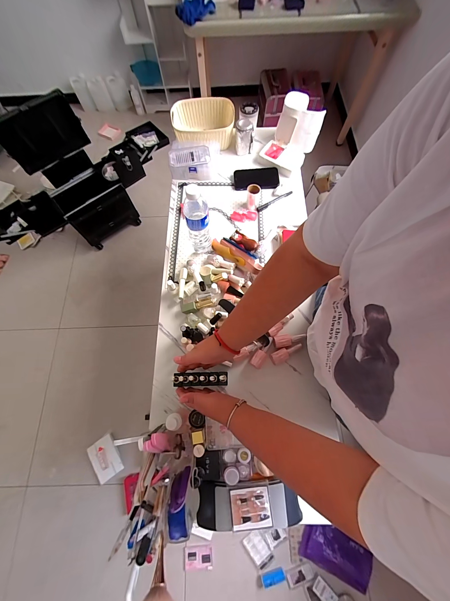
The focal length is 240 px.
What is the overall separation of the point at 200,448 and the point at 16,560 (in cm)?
132.4

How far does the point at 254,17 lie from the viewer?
44.82 inches

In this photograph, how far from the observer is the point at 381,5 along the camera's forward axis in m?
1.178

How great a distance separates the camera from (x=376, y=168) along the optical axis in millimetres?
242

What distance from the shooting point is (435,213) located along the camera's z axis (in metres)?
0.197

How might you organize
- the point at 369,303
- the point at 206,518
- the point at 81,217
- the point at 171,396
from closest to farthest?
the point at 369,303 < the point at 206,518 < the point at 171,396 < the point at 81,217

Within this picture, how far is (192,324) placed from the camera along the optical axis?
0.621 meters

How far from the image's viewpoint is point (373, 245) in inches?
10.10

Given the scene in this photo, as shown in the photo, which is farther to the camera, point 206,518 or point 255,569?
point 255,569

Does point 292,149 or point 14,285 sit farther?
point 14,285

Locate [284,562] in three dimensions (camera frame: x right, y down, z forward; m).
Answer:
(0.260, 1.142, 1.033)

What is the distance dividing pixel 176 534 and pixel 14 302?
62.60 inches

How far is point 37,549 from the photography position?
104.7 centimetres

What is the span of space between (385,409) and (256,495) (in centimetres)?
38.0

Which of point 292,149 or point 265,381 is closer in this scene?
point 265,381

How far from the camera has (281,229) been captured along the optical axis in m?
0.722

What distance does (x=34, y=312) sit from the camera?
4.614ft

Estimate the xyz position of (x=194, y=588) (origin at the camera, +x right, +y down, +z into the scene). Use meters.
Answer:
(-0.129, 1.201, 0.990)

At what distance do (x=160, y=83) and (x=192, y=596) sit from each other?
2985 mm

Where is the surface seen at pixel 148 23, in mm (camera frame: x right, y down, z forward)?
(-488, -1765, 1512)

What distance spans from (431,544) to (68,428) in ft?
4.619

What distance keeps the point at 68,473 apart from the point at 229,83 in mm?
2814

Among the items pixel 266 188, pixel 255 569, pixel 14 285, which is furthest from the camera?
pixel 14 285
